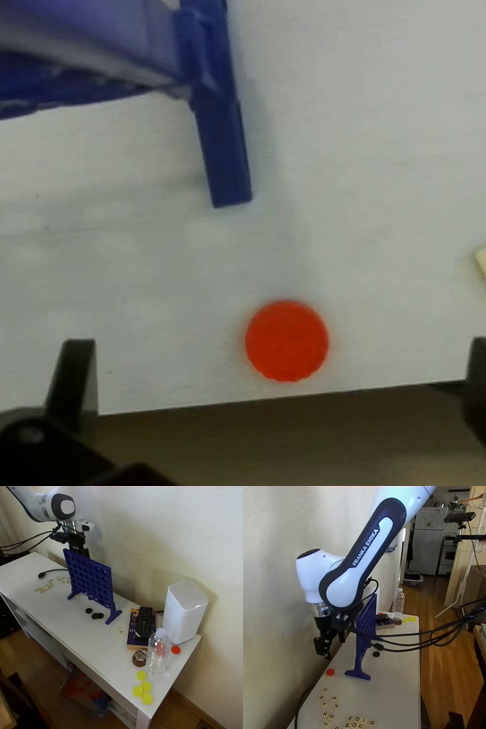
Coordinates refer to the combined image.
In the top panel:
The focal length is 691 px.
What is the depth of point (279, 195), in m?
0.260
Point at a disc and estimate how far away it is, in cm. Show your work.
Position in the image: (288, 341)
Endpoints: (243, 344), (328, 338)
Size in pixels = √((328 − 243)² + (344 − 338)²) = 85 px
Physical size ≈ 3.2 cm
Distance from the camera = focal length × physical size ÷ size in pixels = 691 × 3.2 ÷ 85 = 26.0 cm
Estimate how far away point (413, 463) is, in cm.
33.8
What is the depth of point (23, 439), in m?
0.113
